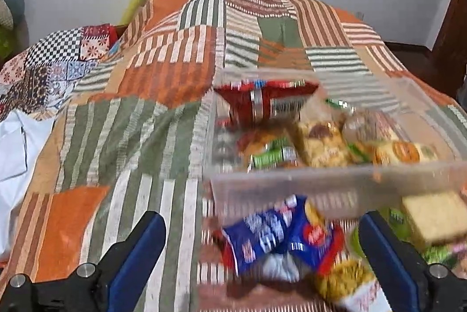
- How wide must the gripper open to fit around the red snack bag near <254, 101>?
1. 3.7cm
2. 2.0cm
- 1
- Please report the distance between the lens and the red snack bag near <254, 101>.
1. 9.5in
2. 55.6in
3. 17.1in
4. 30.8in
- 1
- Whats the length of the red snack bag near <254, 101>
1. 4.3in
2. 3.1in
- 2
